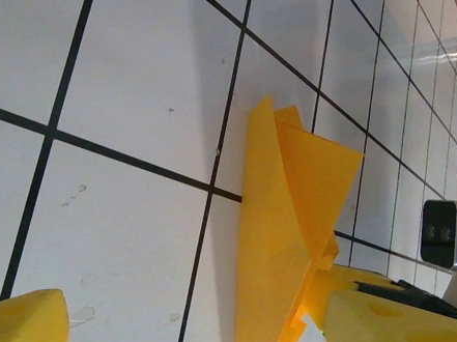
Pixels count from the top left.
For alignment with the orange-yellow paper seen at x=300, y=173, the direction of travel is right.
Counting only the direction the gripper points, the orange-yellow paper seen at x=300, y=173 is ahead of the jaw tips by 143mm.
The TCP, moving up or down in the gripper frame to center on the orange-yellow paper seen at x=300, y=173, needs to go 42mm down.
